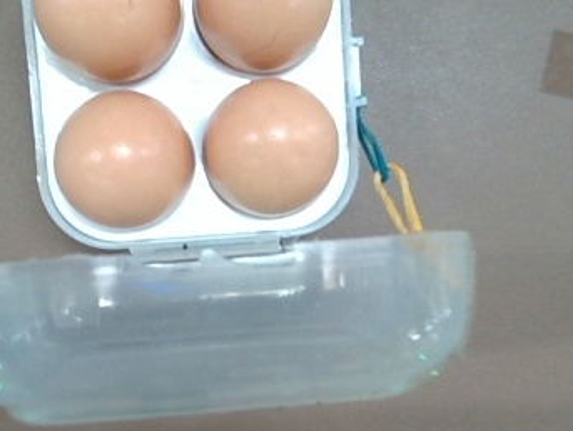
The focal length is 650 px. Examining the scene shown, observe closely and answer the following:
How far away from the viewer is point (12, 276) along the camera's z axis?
0.12 meters

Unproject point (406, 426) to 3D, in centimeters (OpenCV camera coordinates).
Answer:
(4.6, 8.2, 25.1)

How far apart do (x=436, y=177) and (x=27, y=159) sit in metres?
0.15

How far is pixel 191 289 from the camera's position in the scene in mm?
124

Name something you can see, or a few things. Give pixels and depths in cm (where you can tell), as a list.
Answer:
- box (44,196)
- lid (206,338): 12.4 cm

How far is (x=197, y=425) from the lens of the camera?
0.785 ft

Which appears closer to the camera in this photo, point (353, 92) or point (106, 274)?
point (106, 274)

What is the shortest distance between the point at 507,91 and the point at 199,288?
17.2 centimetres

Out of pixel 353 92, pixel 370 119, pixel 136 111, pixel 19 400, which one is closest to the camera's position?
pixel 19 400

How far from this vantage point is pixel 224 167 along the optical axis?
0.627 feet

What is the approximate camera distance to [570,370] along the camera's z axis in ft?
0.85

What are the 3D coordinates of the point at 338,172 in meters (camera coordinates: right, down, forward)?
(0.016, -0.013, 0.208)

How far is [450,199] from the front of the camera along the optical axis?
0.25 metres

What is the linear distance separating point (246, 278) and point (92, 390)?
0.04 meters

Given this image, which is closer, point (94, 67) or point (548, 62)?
point (94, 67)

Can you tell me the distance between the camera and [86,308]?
0.392 ft

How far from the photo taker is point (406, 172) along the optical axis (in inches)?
9.76
